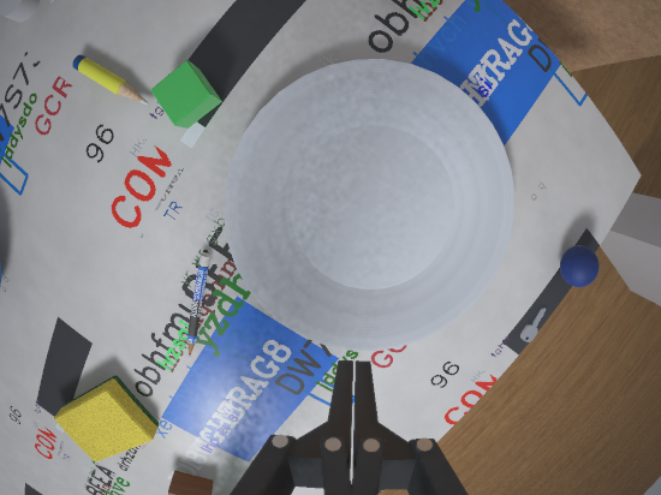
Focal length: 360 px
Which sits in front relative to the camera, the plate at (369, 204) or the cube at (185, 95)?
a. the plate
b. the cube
b.

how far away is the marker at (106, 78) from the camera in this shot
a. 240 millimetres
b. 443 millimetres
a.

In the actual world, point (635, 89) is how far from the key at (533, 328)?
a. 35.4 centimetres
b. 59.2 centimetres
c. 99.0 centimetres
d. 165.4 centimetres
d.

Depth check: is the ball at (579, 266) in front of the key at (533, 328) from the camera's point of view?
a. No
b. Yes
b.

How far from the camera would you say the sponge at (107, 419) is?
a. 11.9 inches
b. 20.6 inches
a.

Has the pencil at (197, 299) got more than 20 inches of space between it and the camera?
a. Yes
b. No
b.

